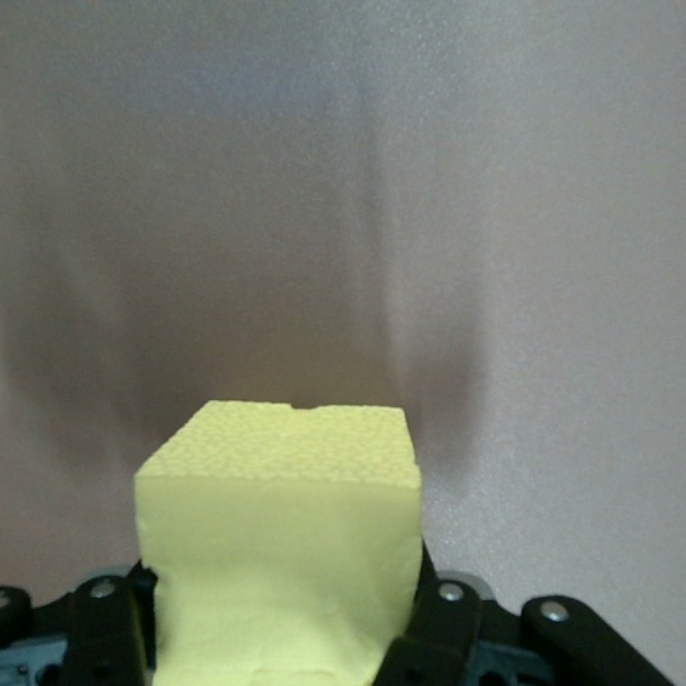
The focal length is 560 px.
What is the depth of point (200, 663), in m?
0.117
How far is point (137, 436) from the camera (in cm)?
17.2
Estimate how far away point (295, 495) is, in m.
0.111
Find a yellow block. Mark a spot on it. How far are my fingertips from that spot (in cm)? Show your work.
Where the fingertips would meet: pixel (295, 558), depth: about 16.4 cm
Yellow block: pixel (279, 510), depth: about 11.2 cm
Ahead = object depth - fingertip depth = 11.2 - 16.4 = -5.2 cm
Right of the fingertips: about 0.0 cm
Down from the fingertips: about -3.0 cm
Straight-line distance = sqrt(ahead^2 + right^2 + down^2) = sqrt((-5.2)^2 + 0.0^2 + (-3.0)^2) = 6.0 cm
